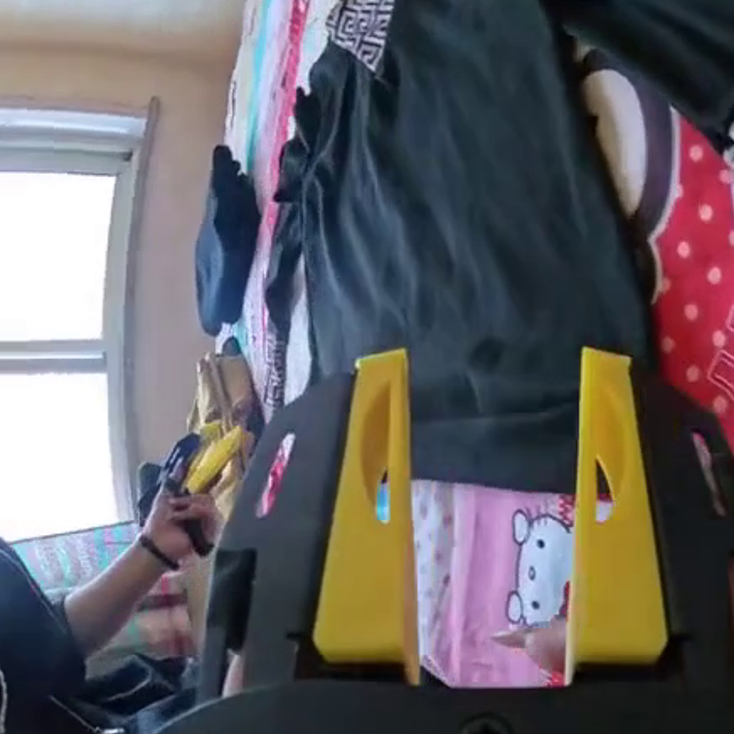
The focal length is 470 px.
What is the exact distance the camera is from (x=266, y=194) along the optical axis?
0.842 meters

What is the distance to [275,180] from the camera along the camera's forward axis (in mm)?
793

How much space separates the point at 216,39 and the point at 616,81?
72.95 inches

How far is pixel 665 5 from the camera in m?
0.151

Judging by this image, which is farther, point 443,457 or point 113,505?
point 113,505

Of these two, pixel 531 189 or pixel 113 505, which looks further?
pixel 113 505

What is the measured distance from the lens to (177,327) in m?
1.623

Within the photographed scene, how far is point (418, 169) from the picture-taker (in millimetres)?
373

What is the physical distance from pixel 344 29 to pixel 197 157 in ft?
4.515

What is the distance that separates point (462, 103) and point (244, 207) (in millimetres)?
693

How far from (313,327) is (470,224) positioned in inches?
11.99

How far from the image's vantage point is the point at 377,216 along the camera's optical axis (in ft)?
1.424

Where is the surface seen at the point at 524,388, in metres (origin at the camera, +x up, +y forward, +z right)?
(-0.012, 0.258, 0.090)

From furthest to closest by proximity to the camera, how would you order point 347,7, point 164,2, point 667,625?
point 164,2 → point 347,7 → point 667,625

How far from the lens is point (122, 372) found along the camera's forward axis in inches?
61.55

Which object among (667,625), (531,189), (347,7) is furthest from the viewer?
(347,7)

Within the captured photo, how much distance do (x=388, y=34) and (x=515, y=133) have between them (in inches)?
8.64

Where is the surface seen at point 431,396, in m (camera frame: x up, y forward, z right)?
(-0.022, 0.341, 0.047)

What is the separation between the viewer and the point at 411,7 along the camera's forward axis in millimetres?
348

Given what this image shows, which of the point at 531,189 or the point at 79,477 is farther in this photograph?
the point at 79,477

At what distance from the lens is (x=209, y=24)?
143.8 cm

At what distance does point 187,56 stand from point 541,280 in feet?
6.515

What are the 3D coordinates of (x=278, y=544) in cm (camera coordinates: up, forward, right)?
(-3.0, 7.8, -1.6)
